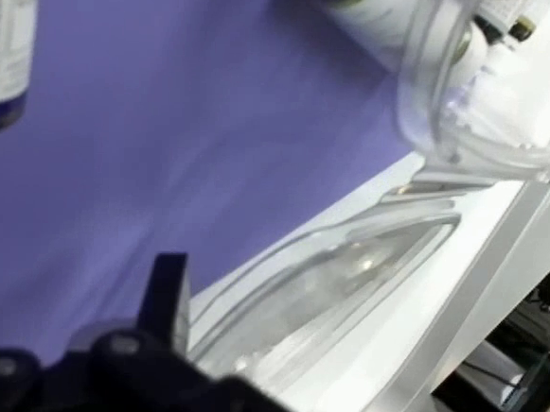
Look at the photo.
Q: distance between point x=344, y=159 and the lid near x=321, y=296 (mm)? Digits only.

76

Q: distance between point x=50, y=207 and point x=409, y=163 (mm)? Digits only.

192

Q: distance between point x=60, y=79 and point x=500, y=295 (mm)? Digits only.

564

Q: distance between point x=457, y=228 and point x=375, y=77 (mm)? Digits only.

207

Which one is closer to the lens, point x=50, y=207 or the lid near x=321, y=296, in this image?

point x=50, y=207

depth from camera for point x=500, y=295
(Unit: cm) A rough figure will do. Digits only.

64

